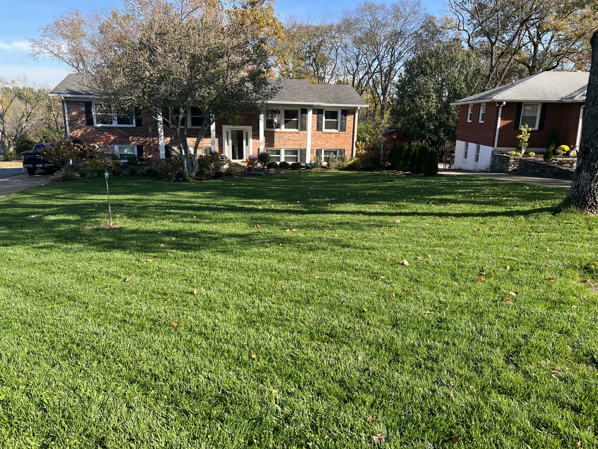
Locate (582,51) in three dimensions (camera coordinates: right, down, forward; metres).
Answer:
(22.49, -13.69, 29.66)

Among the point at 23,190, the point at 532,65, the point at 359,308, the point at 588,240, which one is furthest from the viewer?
the point at 532,65

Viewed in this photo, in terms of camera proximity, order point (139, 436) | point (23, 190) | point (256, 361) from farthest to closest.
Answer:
point (23, 190), point (256, 361), point (139, 436)

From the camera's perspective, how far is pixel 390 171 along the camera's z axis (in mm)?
22062

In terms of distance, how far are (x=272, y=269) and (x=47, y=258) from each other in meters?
3.58

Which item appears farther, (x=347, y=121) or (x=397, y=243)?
(x=347, y=121)

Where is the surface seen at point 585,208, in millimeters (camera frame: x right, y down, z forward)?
(5978, -334, 7805)

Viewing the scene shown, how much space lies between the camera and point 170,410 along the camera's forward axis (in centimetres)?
263

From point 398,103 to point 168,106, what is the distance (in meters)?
17.8

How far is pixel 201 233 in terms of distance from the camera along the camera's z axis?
7.43 m

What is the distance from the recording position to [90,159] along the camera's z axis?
20.7 m

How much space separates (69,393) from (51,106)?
47.5 metres

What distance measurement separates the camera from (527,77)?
22.1m

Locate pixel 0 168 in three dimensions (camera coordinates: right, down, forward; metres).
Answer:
(-21.04, -3.98, 26.38)

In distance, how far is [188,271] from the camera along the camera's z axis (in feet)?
17.3

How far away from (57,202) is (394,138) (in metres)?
24.2

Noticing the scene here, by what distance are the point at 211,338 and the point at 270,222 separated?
5032 millimetres

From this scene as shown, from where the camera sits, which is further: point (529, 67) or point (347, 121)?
point (529, 67)

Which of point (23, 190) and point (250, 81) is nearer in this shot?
point (23, 190)

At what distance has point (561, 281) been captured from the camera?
15.3 feet

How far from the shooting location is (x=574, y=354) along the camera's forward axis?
320 cm

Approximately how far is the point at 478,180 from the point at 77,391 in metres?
14.9

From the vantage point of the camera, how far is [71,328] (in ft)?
12.1
